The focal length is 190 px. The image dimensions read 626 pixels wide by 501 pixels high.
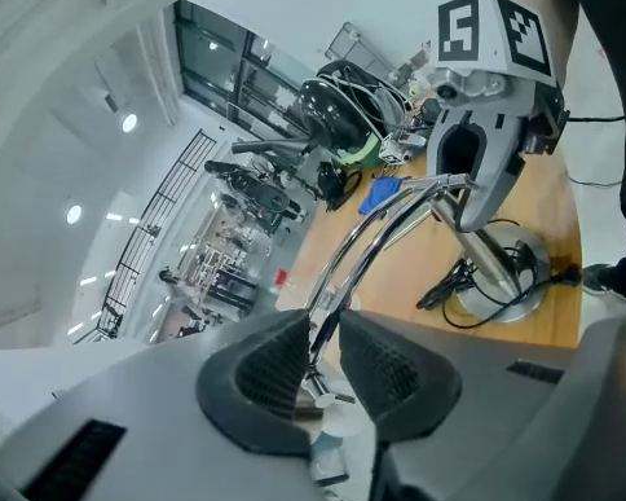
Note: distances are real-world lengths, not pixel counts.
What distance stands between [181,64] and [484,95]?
238.54 inches

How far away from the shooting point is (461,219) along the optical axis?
133mm

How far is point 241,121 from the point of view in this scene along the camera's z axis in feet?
14.39

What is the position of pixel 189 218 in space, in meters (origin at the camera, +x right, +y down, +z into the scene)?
(-3.533, -0.823, 5.046)

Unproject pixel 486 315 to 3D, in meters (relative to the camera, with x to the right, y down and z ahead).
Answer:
(0.249, 0.105, 0.225)

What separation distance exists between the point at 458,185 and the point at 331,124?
0.60m

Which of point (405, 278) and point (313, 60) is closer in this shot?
point (405, 278)

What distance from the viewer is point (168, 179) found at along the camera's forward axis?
4.61 meters

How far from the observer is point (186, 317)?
4.54 m

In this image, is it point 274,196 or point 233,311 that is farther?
point 233,311

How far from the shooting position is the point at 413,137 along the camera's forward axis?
0.43 metres

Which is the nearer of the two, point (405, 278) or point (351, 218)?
point (405, 278)

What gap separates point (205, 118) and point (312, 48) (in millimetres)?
4134

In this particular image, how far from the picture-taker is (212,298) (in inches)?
125.39

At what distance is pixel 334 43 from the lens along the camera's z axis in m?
1.69

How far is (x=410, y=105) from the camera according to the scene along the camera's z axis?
1.888 ft

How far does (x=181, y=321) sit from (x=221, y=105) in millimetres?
5688
